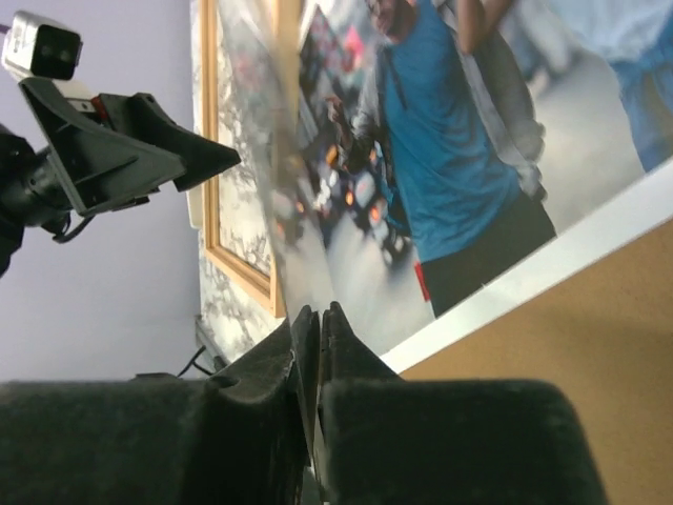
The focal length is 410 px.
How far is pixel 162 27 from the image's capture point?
2.585 ft

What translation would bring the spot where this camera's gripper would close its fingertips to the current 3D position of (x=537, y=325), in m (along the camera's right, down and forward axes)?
(0.093, 0.011, 0.031)

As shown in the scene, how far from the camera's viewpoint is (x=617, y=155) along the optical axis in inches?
5.78

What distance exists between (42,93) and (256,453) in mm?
337

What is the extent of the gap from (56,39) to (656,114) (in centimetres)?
40.1

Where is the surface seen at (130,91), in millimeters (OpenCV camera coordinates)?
(-399, -314, 779)

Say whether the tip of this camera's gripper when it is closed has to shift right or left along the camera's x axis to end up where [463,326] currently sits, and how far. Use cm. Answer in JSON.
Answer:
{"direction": "right", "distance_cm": 7.1}

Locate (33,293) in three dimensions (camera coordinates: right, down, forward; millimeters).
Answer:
(-567, 69, 752)

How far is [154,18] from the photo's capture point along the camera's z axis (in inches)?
30.65

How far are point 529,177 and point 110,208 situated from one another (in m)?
0.291

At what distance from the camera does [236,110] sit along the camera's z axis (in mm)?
554

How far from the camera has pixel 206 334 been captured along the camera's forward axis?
0.818 meters

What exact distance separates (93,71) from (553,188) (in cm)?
84.8

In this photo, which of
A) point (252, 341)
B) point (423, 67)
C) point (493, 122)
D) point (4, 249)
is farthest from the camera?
point (252, 341)

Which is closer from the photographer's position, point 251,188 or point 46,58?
point 46,58

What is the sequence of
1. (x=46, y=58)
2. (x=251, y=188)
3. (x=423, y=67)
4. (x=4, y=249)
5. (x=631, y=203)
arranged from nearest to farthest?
(x=631, y=203)
(x=423, y=67)
(x=46, y=58)
(x=4, y=249)
(x=251, y=188)

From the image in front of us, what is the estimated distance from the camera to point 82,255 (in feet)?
2.564

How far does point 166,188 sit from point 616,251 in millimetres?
832

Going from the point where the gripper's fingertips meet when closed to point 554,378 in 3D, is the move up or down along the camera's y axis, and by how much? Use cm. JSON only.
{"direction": "down", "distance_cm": 3.3}

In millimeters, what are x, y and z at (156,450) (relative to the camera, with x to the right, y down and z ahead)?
(-14, 15, 31)

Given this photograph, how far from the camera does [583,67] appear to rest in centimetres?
15.5

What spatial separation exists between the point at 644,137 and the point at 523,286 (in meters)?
0.075

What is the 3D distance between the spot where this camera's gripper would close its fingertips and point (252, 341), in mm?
432

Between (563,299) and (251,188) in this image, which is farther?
(251,188)

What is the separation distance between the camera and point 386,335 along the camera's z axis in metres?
0.280

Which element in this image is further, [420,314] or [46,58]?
[46,58]

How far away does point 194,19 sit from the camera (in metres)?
0.738
